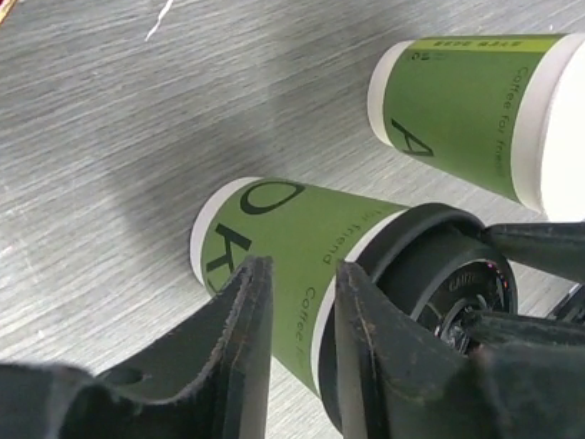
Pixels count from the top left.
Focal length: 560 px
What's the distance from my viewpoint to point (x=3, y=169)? 19.7 centimetres.
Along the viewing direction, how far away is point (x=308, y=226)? 20.2 centimetres.
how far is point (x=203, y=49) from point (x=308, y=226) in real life 8.9 centimetres.
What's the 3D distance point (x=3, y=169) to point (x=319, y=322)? 12.1 centimetres.
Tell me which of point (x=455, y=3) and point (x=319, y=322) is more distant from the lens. Point (x=455, y=3).
